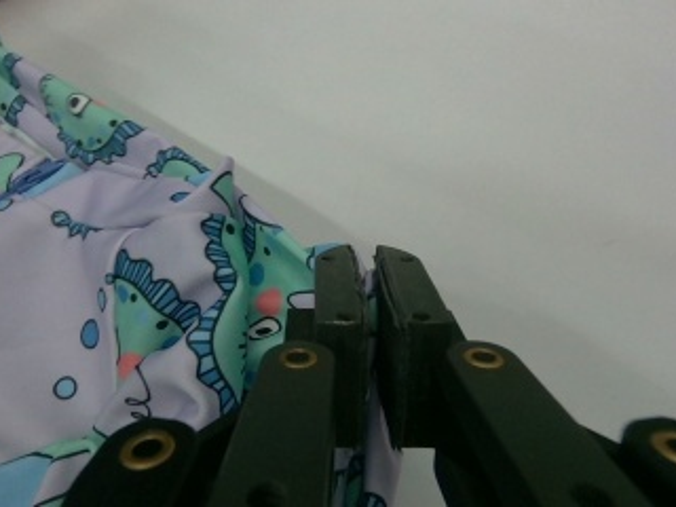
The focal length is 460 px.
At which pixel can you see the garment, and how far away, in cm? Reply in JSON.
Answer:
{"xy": [70, 277], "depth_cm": 11.8}

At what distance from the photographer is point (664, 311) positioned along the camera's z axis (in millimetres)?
161

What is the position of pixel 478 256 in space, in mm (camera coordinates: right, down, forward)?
(53, 1, 177)

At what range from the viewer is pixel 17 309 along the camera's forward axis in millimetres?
116

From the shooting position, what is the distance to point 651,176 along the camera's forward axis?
0.634 ft

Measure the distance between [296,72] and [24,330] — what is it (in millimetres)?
187

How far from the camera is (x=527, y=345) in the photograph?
15.6cm

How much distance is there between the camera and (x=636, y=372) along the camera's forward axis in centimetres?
15.0

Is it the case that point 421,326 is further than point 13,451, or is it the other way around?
point 13,451

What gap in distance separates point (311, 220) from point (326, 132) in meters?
0.054

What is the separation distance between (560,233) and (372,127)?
0.095m

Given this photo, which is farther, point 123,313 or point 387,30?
point 387,30

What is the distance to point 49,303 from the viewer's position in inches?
4.56

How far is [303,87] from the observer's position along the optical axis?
23.9 cm

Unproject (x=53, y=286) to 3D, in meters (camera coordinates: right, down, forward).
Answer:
(-0.075, 0.009, 0.119)

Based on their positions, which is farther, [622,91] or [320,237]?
[622,91]

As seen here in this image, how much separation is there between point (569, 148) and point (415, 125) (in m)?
0.069

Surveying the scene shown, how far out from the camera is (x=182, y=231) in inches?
3.77
